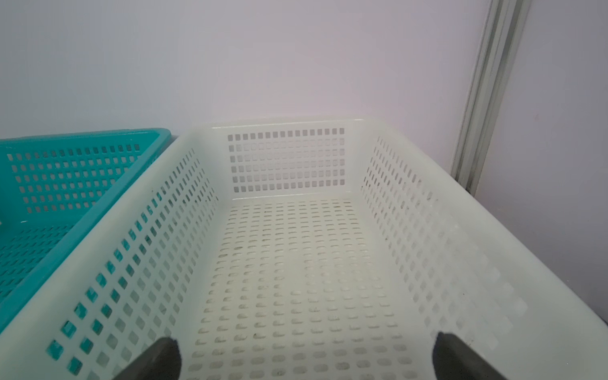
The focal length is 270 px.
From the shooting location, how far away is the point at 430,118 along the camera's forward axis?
16.54 inches

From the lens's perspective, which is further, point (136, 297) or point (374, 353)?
point (374, 353)

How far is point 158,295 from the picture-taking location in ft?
0.676

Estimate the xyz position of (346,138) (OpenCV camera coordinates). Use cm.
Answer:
(5.9, -6.8, 38.4)

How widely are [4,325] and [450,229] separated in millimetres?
258

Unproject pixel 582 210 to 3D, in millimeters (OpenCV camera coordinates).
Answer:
(297, 20, 289)

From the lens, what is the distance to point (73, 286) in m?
0.143

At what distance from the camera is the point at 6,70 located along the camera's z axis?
338 millimetres

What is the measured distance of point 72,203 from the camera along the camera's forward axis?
14.71 inches

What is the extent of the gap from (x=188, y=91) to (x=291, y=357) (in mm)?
329

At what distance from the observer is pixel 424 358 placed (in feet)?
0.657

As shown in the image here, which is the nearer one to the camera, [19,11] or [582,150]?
[582,150]

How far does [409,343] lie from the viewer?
0.211 meters

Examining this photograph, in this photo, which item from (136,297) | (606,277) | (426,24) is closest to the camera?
(136,297)

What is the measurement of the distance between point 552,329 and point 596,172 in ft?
0.817

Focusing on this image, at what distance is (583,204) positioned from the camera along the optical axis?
0.289 m

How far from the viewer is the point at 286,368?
0.198 metres

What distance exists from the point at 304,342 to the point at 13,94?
1.514ft

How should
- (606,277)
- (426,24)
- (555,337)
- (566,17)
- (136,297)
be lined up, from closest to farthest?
(555,337) < (136,297) < (606,277) < (566,17) < (426,24)

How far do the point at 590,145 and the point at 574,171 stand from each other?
0.030 meters

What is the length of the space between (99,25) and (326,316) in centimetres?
40.1

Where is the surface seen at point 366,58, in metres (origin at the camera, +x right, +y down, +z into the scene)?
(0.085, -0.168, 0.373)

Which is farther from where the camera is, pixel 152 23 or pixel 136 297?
pixel 152 23
